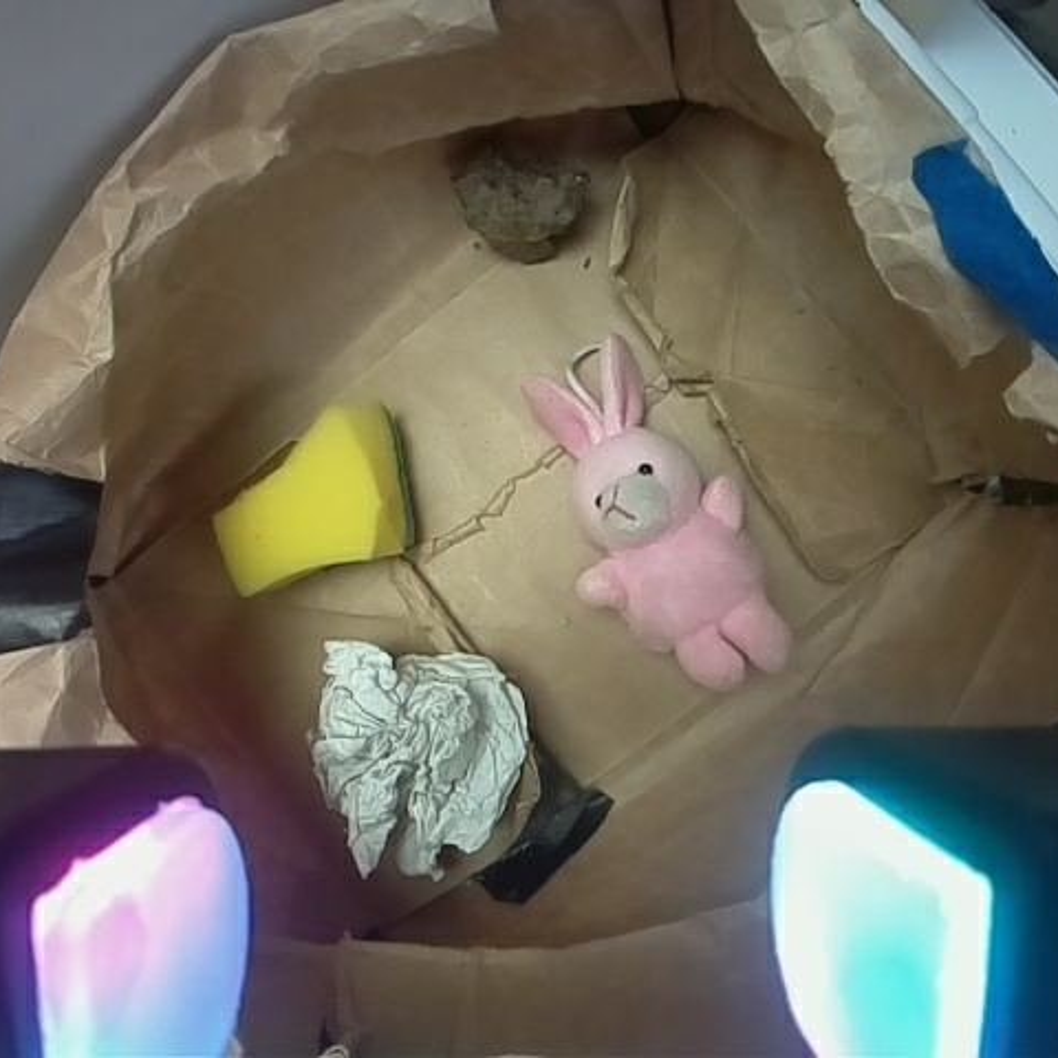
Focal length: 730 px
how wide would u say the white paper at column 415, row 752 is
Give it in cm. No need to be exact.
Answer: The width of the white paper at column 415, row 752 is 6cm.
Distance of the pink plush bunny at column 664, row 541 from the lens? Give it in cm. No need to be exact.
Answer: The pink plush bunny at column 664, row 541 sits 20cm from the camera.
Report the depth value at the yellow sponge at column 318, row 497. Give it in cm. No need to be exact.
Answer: The estimated depth of the yellow sponge at column 318, row 497 from the camera is 21cm.
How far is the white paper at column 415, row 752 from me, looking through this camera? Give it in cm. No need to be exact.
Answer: The camera sees the white paper at column 415, row 752 at a depth of 20cm.
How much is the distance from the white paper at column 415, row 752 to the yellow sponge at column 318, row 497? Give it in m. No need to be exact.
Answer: The actual distance between the white paper at column 415, row 752 and the yellow sponge at column 318, row 497 is close to 0.08m.
